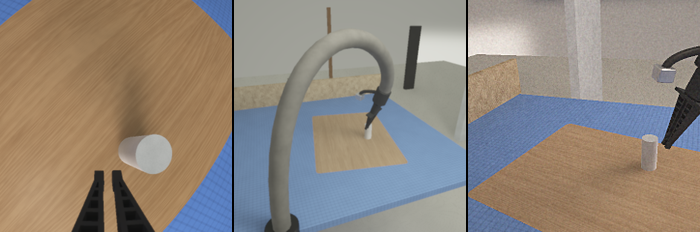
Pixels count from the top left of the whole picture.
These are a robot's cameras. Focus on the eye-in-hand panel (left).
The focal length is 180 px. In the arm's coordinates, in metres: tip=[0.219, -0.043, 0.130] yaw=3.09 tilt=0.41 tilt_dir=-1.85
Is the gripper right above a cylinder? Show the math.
Cylinder: pixel (146, 152)
Where the gripper would land: (98, 164)
Gap right in the image ≈ 0.031 m
Gap up in the image ≈ 0.017 m
Image right, in the arm's axes = (cos(yaw), sin(yaw)) = (cos(3.09), sin(3.09)) = (-0.999, 0.052)
Image up, in the arm's axes = (-sin(yaw), cos(yaw)) = (-0.052, -0.999)
Move = gap right × image right + gap up × image up = 0.031 × (-0.999, 0.052) + 0.017 × (-0.052, -0.999) = (-0.032, -0.015) m
Goal = tip + move = (0.219, -0.043) + (-0.032, -0.015) = (0.187, -0.058) m
Distance to move = √((-0.032)² + (-0.015)²) = 0.035 m
Lined up (within 0.02 m)? 0.035 ≥ 0.02, so no
